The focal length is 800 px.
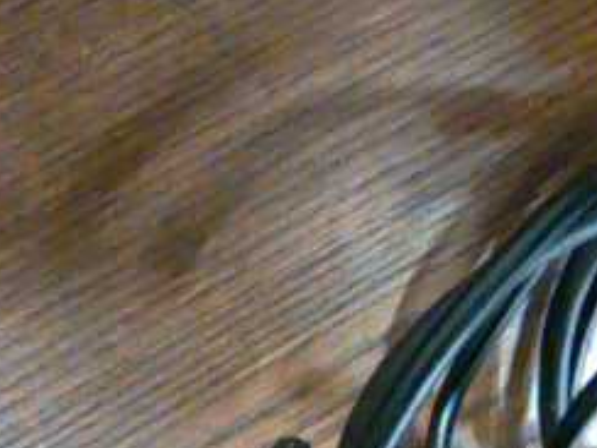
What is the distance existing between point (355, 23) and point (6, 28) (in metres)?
0.039

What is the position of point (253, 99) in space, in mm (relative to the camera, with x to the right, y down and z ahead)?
(-5, -15, 95)

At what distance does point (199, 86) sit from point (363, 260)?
0.103 feet

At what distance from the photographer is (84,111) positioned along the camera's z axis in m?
0.090

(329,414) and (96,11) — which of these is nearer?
(96,11)

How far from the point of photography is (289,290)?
0.340ft

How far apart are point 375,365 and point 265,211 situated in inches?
1.11

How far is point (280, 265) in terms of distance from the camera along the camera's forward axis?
0.102 meters

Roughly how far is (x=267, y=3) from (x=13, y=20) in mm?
28

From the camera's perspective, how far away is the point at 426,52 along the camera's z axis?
99 mm

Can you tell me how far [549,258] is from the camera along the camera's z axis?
4.08 inches

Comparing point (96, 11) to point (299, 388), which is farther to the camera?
point (299, 388)

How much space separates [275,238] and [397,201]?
0.017 metres

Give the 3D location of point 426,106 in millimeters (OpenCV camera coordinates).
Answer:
(17, -15, 101)

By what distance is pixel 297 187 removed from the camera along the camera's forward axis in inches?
3.93

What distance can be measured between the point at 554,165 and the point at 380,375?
38 millimetres

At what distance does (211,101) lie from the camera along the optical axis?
0.094 m

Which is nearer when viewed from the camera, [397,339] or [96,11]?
[96,11]

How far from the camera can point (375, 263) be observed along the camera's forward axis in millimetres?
106

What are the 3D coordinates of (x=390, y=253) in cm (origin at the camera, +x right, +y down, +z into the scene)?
(1.2, 0.4, 10.6)

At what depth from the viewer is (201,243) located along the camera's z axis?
0.323 ft
